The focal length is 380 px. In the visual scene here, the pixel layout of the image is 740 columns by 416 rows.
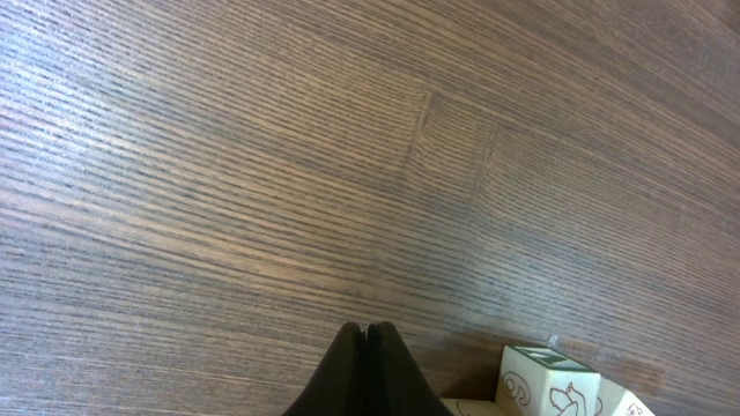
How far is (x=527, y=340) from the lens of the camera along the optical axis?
0.183m

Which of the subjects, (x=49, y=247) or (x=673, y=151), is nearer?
(x=49, y=247)

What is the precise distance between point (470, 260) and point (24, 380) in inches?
6.66

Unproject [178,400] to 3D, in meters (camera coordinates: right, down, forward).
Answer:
(-0.070, 0.070, 0.135)

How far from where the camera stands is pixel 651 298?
21.0 cm

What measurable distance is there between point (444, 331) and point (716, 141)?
0.683ft

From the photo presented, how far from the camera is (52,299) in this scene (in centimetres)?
12.3

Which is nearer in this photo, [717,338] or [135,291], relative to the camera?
[135,291]

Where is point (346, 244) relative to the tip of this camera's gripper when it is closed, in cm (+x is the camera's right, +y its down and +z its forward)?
(-0.9, -1.9, 5.9)

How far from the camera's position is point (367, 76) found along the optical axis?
0.156 m

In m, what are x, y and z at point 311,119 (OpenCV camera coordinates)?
(-0.024, -0.036, 0.149)

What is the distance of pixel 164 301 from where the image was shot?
134mm

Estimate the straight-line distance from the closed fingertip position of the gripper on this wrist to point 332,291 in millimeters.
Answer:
59

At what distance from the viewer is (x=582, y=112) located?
0.631 ft

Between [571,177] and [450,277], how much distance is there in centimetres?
8.4

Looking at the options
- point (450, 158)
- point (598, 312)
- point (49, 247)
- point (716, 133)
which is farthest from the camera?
point (716, 133)

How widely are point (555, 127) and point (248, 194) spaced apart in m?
0.150

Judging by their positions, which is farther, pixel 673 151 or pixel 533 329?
pixel 673 151

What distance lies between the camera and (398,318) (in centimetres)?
16.2

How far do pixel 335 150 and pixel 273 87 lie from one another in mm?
34

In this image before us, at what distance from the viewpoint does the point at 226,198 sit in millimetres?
140

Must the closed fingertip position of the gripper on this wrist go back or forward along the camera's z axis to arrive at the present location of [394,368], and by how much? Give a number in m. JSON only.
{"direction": "back", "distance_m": 0.027}

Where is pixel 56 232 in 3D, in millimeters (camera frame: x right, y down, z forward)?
(-105, 8, 123)

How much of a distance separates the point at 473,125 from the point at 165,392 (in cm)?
16.4

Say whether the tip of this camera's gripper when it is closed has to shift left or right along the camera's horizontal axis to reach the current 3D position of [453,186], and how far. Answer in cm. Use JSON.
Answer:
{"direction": "right", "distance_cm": 3.8}

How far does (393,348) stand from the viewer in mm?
76

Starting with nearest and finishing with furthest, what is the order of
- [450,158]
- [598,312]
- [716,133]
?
[450,158] → [598,312] → [716,133]
